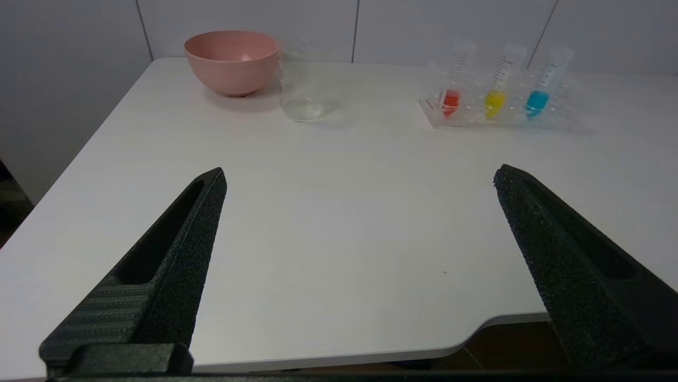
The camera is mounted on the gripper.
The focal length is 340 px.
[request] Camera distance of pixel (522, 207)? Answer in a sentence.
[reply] From where the picture was taken, pixel (522, 207) is about 0.10 m away.
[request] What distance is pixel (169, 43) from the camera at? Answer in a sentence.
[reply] As far as I can tell, pixel (169, 43) is 0.66 m from the camera.
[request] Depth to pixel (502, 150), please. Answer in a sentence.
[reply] The camera sees pixel (502, 150) at a depth of 0.50 m.
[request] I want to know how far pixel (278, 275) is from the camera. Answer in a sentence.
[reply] The scene depth at pixel (278, 275) is 0.32 m.
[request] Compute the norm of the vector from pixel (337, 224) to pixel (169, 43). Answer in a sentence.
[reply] The distance separating pixel (337, 224) and pixel (169, 43) is roughly 0.54 m.
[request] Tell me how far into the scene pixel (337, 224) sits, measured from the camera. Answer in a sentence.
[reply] The camera sees pixel (337, 224) at a depth of 0.37 m.
